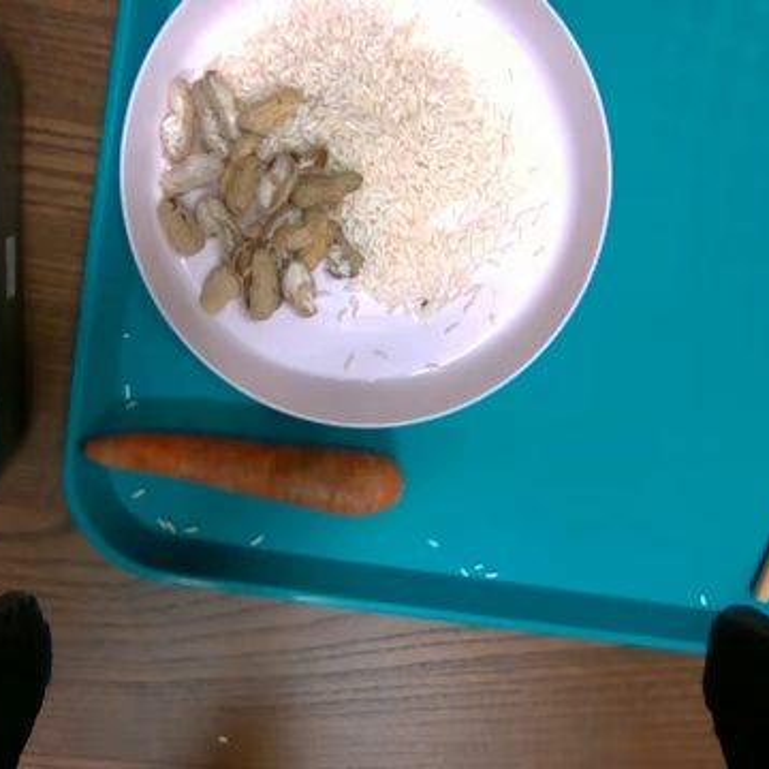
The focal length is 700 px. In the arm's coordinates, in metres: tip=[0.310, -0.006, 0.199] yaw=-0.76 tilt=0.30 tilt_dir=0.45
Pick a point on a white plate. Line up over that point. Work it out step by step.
White plate: pixel (381, 370)
Where the gripper would land: (326, 385)
Gap right in the picture ≈ 0.022 m
Gap up in the picture ≈ 0.006 m
Picture right, in the arm's axes = (cos(yaw), sin(yaw)) = (cos(-0.76), sin(-0.76)) = (0.725, -0.689)
Picture up, in the arm's axes = (-sin(yaw), cos(yaw)) = (0.689, 0.725)
Move = gap right × picture right + gap up × picture up = 0.022 × (0.725, -0.689) + 0.006 × (0.689, 0.725) = (0.020, -0.011) m
Goal = tip + move = (0.310, -0.006) + (0.020, -0.011) = (0.330, -0.017) m
Distance to move = √(0.020² + (-0.011)²) = 0.023 m
Lined up before the move (within 0.02 m)? 0.023 ≥ 0.02, so no
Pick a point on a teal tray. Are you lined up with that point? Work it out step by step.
Teal tray: pixel (599, 488)
Where the gripper would land: (326, 385)
Gap right in the picture ≈ 0.124 m
Gap up in the picture ≈ -0.051 m
Picture right, in the arm's axes = (cos(yaw), sin(yaw)) = (cos(-0.76), sin(-0.76)) = (0.725, -0.689)
Picture up, in the arm's axes = (-sin(yaw), cos(yaw)) = (0.689, 0.725)
Move = gap right × picture right + gap up × picture up = 0.124 × (0.725, -0.689) + (-0.051) × (0.689, 0.725) = (0.055, -0.122) m
Goal = tip + move = (0.310, -0.006) + (0.055, -0.122) = (0.365, -0.128) m
Distance to move = √(0.055² + (-0.122)²) = 0.134 m
Lined up (within 0.02 m)? 0.134 ≥ 0.02, so no
